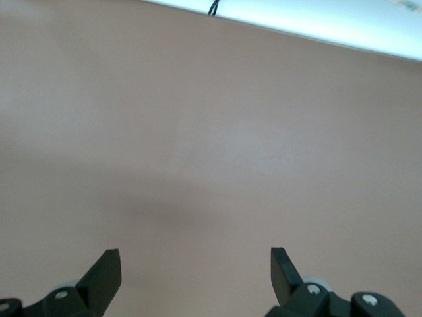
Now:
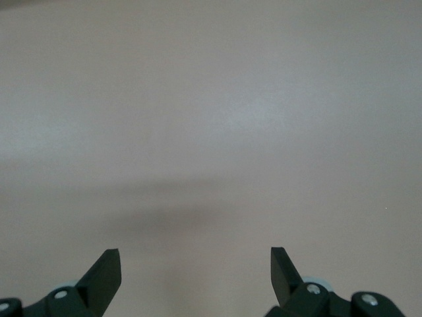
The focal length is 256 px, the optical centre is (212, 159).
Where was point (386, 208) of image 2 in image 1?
hidden
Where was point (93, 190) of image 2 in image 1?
[94, 195]
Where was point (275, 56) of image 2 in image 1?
[318, 120]
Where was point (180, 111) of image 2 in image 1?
[208, 144]
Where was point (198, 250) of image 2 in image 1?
[182, 291]
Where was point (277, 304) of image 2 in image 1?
on the gripper
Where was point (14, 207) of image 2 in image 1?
[7, 187]
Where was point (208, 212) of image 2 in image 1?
[204, 255]
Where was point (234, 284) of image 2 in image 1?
out of view
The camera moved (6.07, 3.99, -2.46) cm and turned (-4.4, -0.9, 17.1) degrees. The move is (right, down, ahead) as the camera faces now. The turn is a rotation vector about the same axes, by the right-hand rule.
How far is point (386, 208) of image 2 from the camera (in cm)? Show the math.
Same point in image 1: hidden, so can't triangulate
Depth ≈ 62.2 cm
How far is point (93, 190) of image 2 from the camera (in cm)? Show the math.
Same point in image 1: (94, 195)
Lens distortion: small
With the camera's turn undone = (94, 195) rotated by (4.4, 0.9, -17.1) degrees = (113, 207)
Disparity in x = 113 − 93 = 20 px
Pixels from centre = 113 − 212 = -99 px
Depth = (focal length × move right − pixels from centre × move ahead) / disparity = (256 × 6.07 − (-99) × (-2.46)) / 20 = (1553.92 − 243.54) / 20 = 1310.38 / 20 = 65.5 cm
